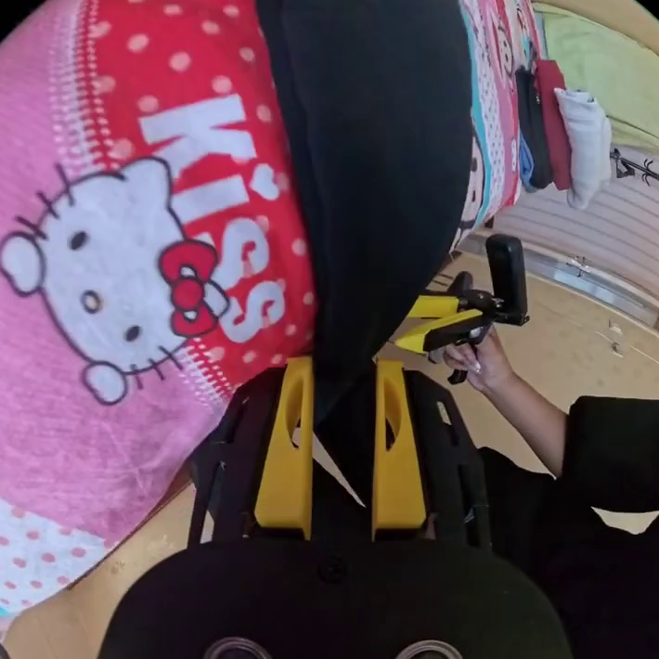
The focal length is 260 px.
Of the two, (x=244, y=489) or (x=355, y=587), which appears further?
(x=244, y=489)

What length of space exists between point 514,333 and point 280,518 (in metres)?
1.38

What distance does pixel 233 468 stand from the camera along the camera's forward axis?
0.227 feet

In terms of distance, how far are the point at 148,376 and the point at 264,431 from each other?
49 millimetres

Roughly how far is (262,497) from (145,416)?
63 millimetres

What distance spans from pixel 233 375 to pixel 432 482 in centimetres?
9.2

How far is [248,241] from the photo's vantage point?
0.312 feet

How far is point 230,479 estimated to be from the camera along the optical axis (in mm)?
66

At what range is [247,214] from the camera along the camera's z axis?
0.297 ft

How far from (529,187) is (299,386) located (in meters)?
0.73

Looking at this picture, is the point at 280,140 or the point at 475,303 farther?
the point at 475,303

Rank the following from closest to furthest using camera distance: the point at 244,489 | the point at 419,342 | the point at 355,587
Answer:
1. the point at 355,587
2. the point at 244,489
3. the point at 419,342

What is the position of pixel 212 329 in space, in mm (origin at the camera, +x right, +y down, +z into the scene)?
(-46, -1, 98)

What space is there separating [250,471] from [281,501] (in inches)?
0.55

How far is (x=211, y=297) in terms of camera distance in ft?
0.30

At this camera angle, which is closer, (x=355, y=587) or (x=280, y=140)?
(x=355, y=587)

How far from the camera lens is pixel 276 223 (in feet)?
0.33

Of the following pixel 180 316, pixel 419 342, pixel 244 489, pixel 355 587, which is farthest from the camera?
pixel 419 342

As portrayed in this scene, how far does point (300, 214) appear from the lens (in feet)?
0.35

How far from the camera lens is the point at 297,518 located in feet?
0.18

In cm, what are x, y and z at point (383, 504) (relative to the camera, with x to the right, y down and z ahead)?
(1.4, 4.6, 5.8)

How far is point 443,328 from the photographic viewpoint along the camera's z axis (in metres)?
0.23

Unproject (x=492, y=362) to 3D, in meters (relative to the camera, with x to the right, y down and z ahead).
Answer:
(0.208, 0.037, 0.292)
